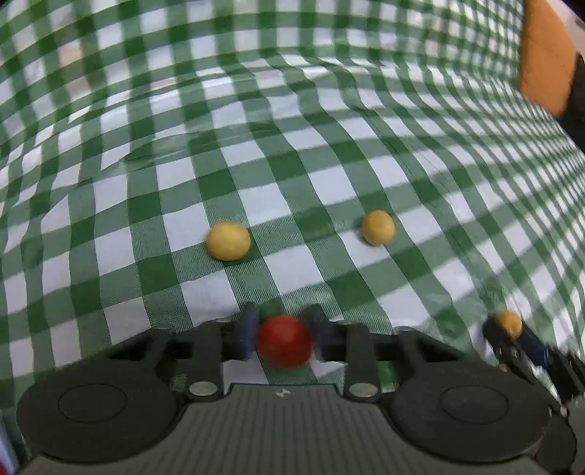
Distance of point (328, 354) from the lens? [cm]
9.7 cm.

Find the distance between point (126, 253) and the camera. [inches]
6.7 in.

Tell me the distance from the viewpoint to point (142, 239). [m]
0.177 m.

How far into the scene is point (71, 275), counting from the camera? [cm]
15.8 cm.

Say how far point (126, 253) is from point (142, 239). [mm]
16 mm.

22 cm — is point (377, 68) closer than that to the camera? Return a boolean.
False

